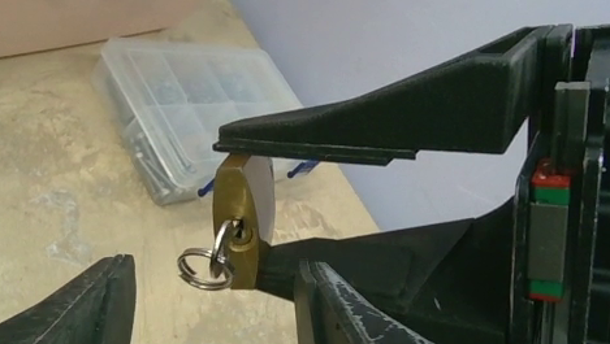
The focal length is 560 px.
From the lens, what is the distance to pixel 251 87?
52.1 centimetres

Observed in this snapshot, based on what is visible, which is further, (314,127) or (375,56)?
(375,56)

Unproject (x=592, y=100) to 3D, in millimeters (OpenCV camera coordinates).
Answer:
(60, -15, 125)

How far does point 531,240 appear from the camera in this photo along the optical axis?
133 mm

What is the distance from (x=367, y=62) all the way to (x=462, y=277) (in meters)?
0.516

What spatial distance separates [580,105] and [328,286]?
6.6cm

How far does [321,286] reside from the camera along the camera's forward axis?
12.0 cm

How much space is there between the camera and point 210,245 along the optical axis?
0.424 meters

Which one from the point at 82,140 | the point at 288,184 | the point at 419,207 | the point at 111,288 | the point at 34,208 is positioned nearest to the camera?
the point at 111,288

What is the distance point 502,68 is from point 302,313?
75mm

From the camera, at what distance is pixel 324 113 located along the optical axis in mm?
148

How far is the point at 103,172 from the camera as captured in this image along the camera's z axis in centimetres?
39.2

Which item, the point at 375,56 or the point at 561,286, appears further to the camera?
the point at 375,56

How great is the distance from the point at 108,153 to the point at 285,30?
37.3 centimetres

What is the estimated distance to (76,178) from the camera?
0.372 m

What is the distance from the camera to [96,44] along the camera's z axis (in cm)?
46.4

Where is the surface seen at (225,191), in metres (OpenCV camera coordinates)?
(-0.022, 0.005, 0.150)

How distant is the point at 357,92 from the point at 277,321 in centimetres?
33.1

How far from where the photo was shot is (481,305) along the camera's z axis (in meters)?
0.155

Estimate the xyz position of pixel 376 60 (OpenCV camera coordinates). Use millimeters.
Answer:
(79, -127, 652)

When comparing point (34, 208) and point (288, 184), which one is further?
point (288, 184)

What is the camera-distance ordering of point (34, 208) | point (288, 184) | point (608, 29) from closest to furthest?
point (608, 29) < point (34, 208) < point (288, 184)

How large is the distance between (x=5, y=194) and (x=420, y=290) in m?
0.275
